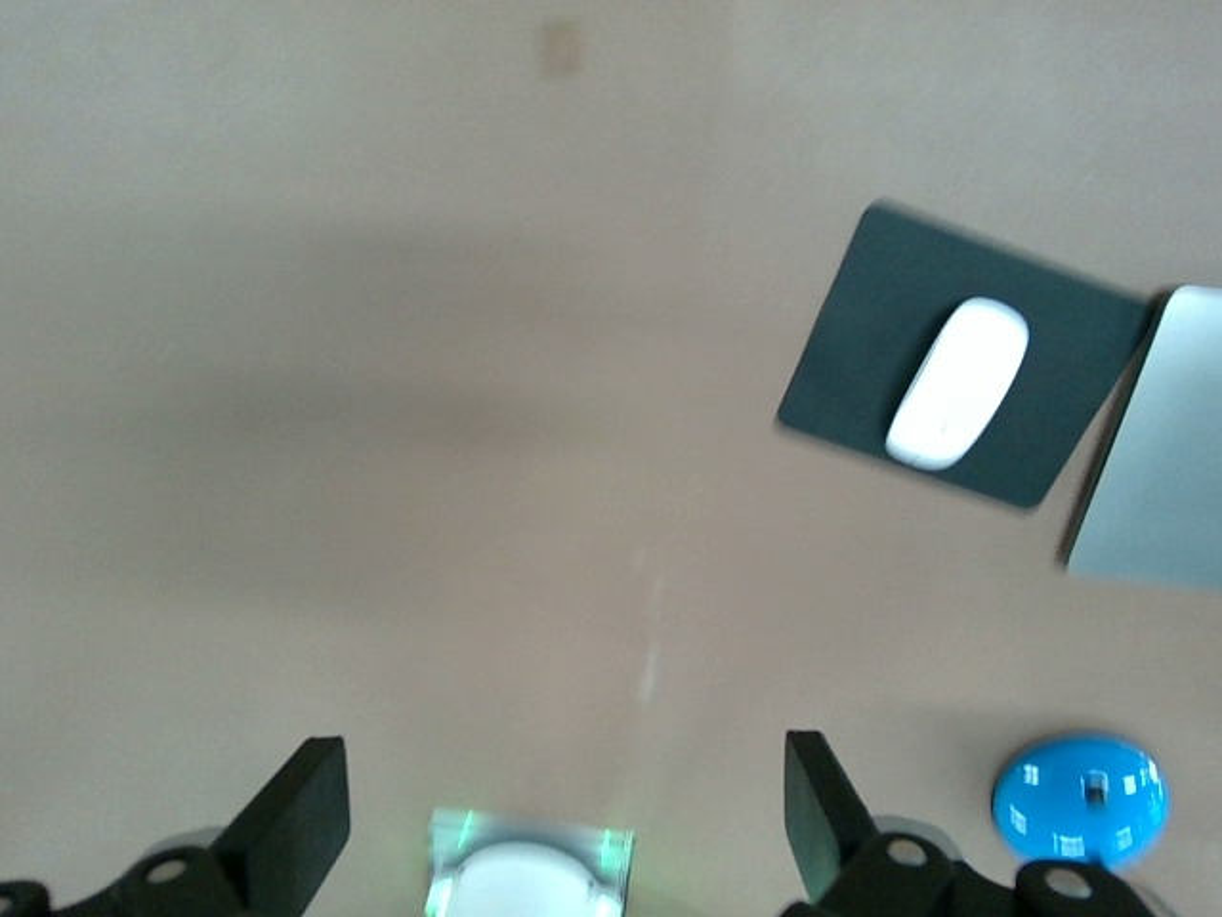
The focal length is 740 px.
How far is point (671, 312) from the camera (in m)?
0.50
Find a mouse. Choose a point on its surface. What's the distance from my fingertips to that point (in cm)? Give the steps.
Where the fingertips would meet: pixel (570, 746), depth: about 16.4 cm
Mouse: pixel (969, 367), depth: about 47.6 cm
Ahead = object depth - fingertip depth = 47.6 - 16.4 = 31.2 cm
Right of the fingertips: about 23.8 cm
Down from the fingertips: about -12.6 cm
Total distance = sqrt(ahead^2 + right^2 + down^2) = sqrt(31.2^2 + 23.8^2 + (-12.6)^2) = 41.2 cm
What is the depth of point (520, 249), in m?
0.49
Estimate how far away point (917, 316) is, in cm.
49.2
